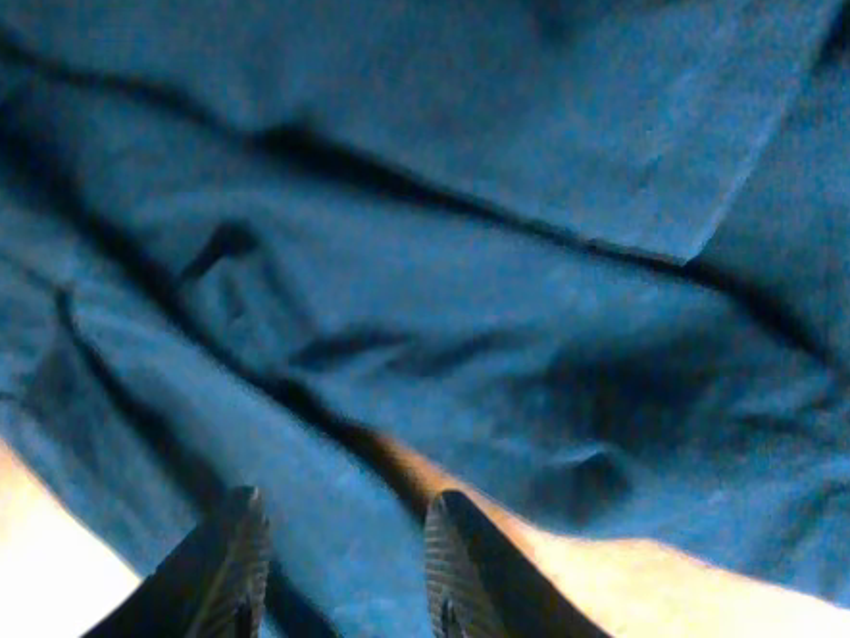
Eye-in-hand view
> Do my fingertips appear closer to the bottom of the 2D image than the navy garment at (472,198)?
Yes.
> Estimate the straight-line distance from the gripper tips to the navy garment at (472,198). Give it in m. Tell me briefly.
About 0.105 m straight-line.
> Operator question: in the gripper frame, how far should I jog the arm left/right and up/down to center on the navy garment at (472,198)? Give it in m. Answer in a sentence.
Shift 0.035 m right and 0.022 m up.
